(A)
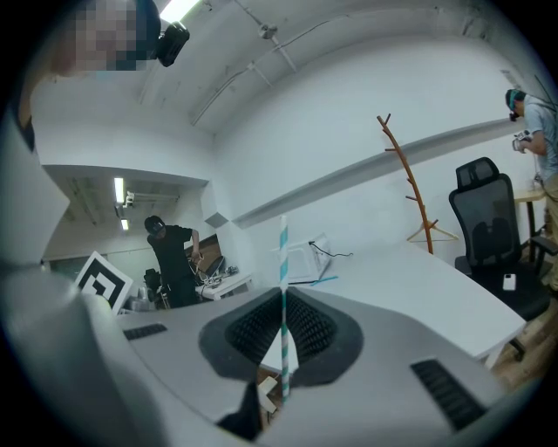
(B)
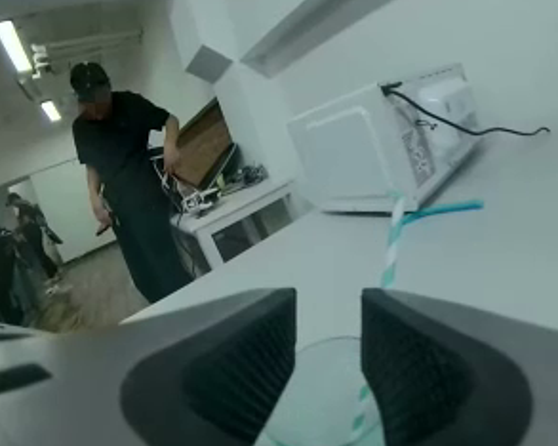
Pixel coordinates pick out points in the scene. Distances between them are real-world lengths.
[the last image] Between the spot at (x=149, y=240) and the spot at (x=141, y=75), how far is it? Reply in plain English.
The spot at (x=149, y=240) lies at a distance from the spot at (x=141, y=75) of about 3.019 m.
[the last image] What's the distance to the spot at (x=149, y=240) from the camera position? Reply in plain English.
The distance from the camera to the spot at (x=149, y=240) is 1.551 m.
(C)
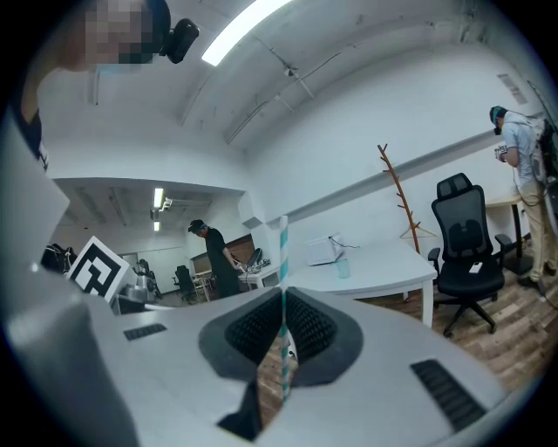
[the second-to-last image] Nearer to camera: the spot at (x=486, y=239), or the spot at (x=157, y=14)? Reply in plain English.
Of the spot at (x=486, y=239) and the spot at (x=157, y=14), the camera is closer to the spot at (x=486, y=239).
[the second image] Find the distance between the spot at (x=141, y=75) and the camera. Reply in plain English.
Along the camera's viewing axis, the spot at (x=141, y=75) is 3.434 m out.
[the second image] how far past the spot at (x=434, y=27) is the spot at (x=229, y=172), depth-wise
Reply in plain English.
The distance from the camera to the spot at (x=229, y=172) exceeds that to the spot at (x=434, y=27) by 1.092 m.
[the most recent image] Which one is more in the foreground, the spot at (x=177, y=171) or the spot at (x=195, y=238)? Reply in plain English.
Of the spot at (x=177, y=171) and the spot at (x=195, y=238), nearest the camera position is the spot at (x=177, y=171).
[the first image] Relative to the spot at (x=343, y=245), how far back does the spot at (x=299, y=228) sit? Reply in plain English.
The depth of the spot at (x=299, y=228) minus the depth of the spot at (x=343, y=245) comes out to 0.234 m.
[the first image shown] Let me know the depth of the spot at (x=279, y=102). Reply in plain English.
Looking through the camera, the spot at (x=279, y=102) is about 1.285 m away.
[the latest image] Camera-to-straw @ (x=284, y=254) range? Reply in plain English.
From where the picture was taken, the straw @ (x=284, y=254) is about 0.115 m away.
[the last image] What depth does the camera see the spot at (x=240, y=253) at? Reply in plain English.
From where the picture was taken, the spot at (x=240, y=253) is about 2.941 m away.
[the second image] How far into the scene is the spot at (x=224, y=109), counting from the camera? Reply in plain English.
The picture puts the spot at (x=224, y=109) at a depth of 1.803 m.
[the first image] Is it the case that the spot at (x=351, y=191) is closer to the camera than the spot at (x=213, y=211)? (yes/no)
Yes
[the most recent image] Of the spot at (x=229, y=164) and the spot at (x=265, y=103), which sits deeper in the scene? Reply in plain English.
Of the spot at (x=229, y=164) and the spot at (x=265, y=103), the more distant from the viewpoint is the spot at (x=229, y=164).
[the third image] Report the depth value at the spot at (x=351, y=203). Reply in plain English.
The spot at (x=351, y=203) lies at roughly 1.535 m from the camera.
